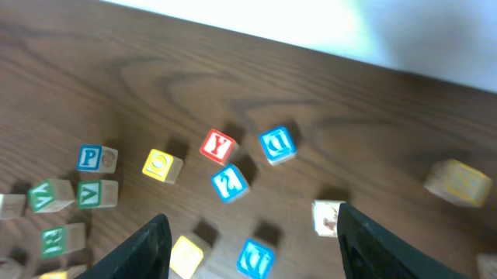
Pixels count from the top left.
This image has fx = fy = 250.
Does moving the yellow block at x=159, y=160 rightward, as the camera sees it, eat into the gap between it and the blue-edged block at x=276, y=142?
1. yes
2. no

1.

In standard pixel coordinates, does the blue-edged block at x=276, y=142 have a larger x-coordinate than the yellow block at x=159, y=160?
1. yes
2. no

1.

